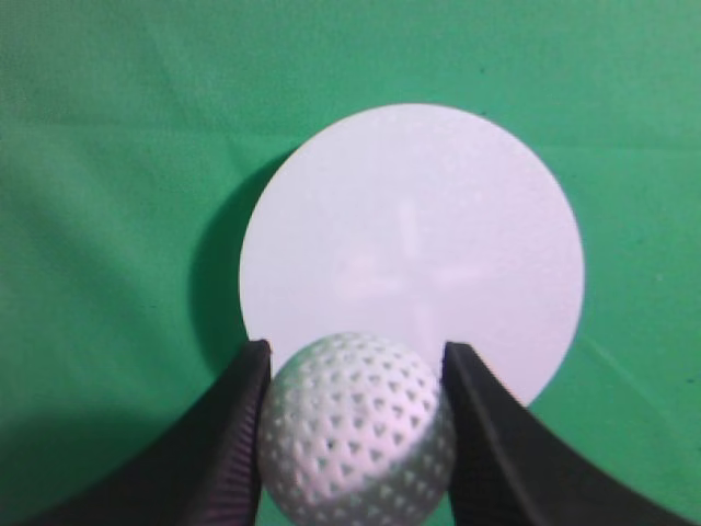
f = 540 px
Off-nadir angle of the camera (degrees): 4
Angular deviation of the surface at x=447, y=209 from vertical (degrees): 84
